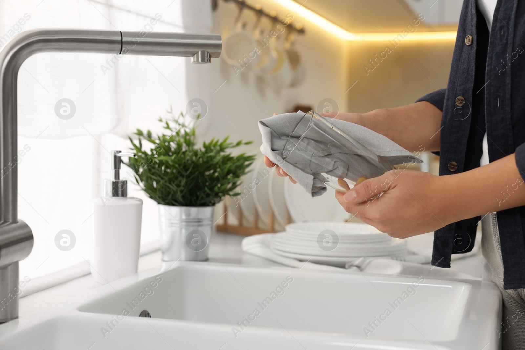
> Do you know how wide the soap dispenser at pixel column 116, row 228 is? Tell me briefly.
Close to 76 mm.
> Roughly how long would you say the soap dispenser at pixel column 116, row 228 is? Answer in a sentence.
I'd say 209 mm.
> How long does the white plate at pixel column 319, row 258 measure from end to end? Tell me briefly.
216 mm.
> longest dimension the drinking glass at pixel column 330, row 153
Tell me briefly.
Best guess, 135 mm.
> how wide would u say the drinking glass at pixel column 330, row 153 is
Tell me briefly.
Somewhere near 73 mm.
> Please tell me whether the gray dish towel at pixel column 328, row 160 or the metal plant pot at pixel column 185, row 232 is farther from the camera. Tell me briefly.
Probably the metal plant pot.
